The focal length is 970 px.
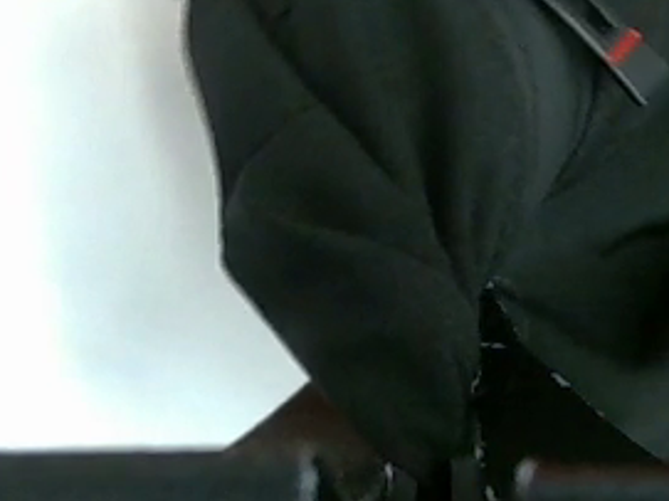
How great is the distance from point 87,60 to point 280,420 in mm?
253

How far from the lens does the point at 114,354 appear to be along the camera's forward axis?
0.31 metres

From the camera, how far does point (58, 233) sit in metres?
0.31

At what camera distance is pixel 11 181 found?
312 mm

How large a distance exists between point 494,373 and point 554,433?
0.052ft

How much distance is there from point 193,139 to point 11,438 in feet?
0.35

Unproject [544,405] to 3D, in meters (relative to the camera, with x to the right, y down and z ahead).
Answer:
(0.019, 0.014, 0.089)

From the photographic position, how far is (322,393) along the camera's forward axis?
9.4 cm

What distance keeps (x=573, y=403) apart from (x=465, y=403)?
0.01 meters

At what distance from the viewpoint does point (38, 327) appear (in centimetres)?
30.8

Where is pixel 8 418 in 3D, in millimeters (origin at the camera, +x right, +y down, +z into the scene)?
(-98, 50, 305)

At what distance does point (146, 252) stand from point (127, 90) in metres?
0.05

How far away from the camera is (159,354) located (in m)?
0.31

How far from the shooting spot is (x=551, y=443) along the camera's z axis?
7.9 cm

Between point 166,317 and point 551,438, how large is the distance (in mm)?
242

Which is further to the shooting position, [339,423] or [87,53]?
[87,53]

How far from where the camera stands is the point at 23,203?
312 mm

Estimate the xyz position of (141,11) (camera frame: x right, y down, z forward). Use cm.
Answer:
(-6.4, -8.0, 32.1)

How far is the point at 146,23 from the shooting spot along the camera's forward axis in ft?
1.05
